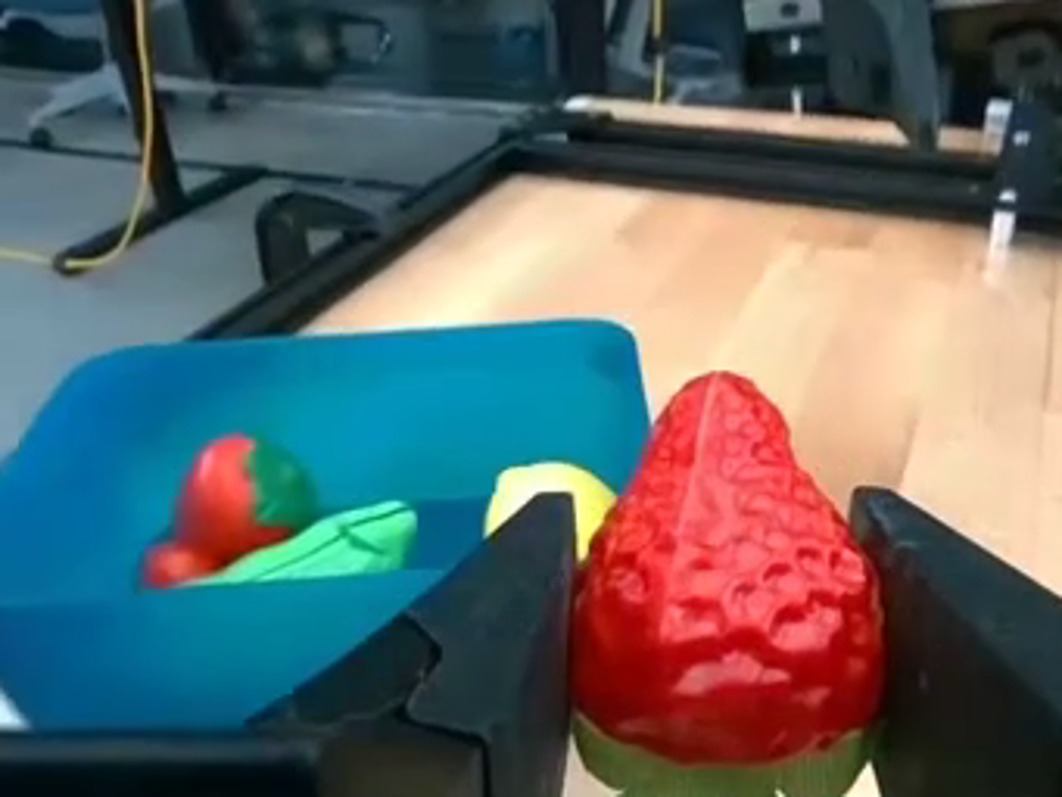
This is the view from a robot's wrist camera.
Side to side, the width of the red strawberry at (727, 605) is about 1 inch.
